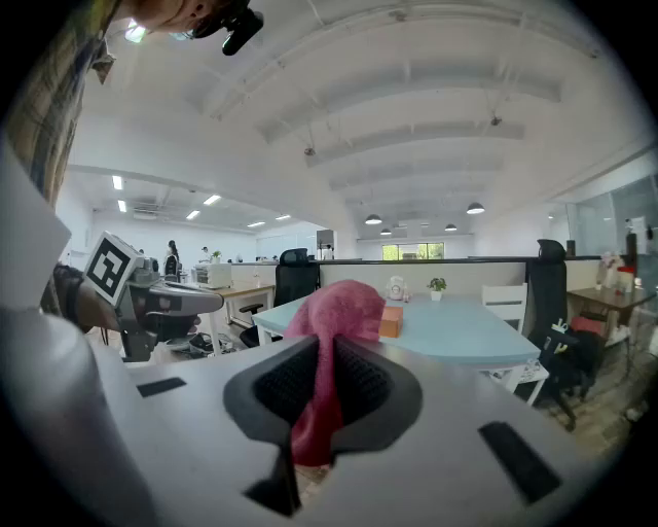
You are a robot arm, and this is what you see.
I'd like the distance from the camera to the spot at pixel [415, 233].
5.87 m
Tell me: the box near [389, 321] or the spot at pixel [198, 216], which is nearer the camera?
The box near [389, 321]
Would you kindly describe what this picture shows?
A wide-angle view from a gripper shows its jaws in front of a bright, open office with desks, chairs and hanging lamps.
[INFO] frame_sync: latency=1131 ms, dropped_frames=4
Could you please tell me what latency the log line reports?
The log line reports a latency of 1131 ms.
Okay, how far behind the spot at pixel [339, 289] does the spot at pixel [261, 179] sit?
2.87 m
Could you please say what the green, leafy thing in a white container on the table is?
It is a small potted plant.
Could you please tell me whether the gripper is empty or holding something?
Holding something
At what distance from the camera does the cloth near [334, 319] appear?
0.11 m
